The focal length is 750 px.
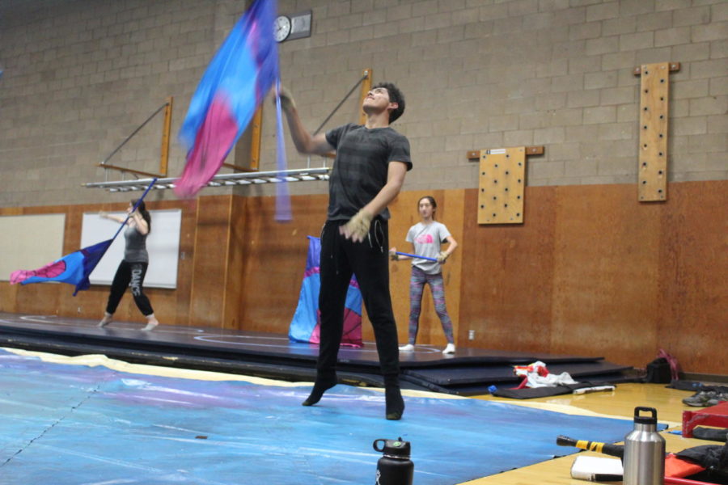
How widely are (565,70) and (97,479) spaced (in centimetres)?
758

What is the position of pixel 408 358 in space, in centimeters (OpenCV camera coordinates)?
(33, 86, 556)

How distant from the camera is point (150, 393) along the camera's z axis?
154 inches

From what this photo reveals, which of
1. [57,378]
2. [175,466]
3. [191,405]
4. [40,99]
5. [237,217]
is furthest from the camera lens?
[40,99]

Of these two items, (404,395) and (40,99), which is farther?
(40,99)

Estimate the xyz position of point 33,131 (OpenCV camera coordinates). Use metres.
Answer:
(-5.95, -2.00, 13.45)

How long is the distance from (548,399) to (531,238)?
379 centimetres

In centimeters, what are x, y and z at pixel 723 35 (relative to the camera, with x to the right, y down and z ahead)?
(366, -211, 760)

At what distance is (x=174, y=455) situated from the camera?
235cm

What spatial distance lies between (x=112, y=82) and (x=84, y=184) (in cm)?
208

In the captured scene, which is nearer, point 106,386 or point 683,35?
point 106,386

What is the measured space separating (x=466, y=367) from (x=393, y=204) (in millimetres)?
4109

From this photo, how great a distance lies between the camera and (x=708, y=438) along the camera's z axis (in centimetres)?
312

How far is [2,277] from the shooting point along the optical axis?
44.4 ft

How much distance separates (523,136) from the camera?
28.4 feet

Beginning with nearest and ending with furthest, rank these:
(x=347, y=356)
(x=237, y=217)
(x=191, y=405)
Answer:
(x=191, y=405), (x=347, y=356), (x=237, y=217)

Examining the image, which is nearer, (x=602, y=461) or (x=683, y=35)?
(x=602, y=461)

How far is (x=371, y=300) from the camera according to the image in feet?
11.7

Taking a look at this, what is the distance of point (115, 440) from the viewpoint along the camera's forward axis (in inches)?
101

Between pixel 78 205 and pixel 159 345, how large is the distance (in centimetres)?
722

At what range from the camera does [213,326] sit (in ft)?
34.4

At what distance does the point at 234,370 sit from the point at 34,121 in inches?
391

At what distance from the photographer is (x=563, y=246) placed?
27.2 ft
